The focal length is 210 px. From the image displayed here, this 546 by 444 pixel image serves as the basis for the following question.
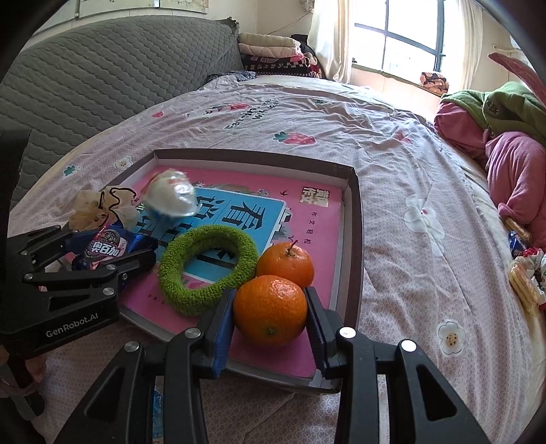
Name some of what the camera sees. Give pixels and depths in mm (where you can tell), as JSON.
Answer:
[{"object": "green fuzzy ring", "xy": [171, 270]}, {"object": "grey quilted headboard", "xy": [102, 75]}, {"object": "mandarin", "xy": [270, 309], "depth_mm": 93}]

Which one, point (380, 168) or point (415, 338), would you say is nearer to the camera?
point (415, 338)

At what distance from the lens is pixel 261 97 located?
559mm

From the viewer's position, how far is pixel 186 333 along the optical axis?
0.238 feet

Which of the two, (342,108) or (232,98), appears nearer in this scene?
(342,108)

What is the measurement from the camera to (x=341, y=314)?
0.400 ft

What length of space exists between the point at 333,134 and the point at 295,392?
1.387 ft

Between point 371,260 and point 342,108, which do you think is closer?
point 371,260

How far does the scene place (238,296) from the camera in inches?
4.00

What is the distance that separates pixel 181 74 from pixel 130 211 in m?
1.114

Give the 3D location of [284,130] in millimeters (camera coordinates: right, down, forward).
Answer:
(25, -213, 372)

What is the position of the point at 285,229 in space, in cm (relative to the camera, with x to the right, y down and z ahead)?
(1.3, -0.9, 19.0)

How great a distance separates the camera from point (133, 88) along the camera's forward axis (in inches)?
22.95

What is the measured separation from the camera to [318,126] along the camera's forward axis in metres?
0.394

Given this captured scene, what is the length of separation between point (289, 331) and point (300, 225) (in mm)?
117

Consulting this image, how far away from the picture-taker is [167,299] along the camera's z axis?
12.5 cm

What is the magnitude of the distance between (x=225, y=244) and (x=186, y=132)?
1.117ft

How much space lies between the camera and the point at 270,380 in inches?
3.13
